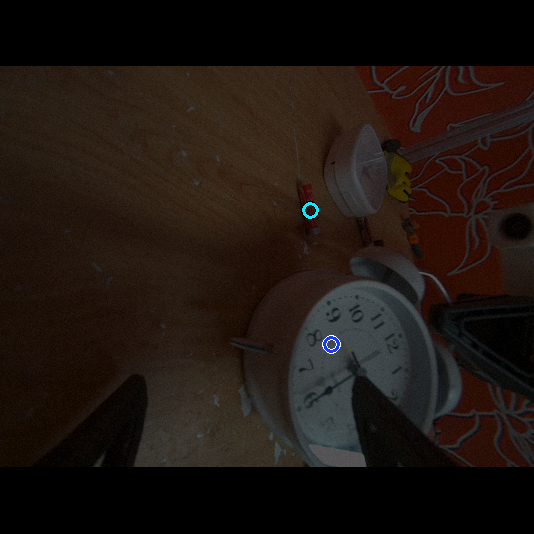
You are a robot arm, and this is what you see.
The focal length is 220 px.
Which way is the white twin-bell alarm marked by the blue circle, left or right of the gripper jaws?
Right.
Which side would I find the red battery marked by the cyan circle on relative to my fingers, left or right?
Right.
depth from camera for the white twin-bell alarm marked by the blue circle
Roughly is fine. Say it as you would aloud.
Fourteen centimetres.
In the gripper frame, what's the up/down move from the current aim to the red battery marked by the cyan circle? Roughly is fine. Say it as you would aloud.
Three centimetres up.
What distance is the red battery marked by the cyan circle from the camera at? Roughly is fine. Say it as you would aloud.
Twenty-three centimetres.
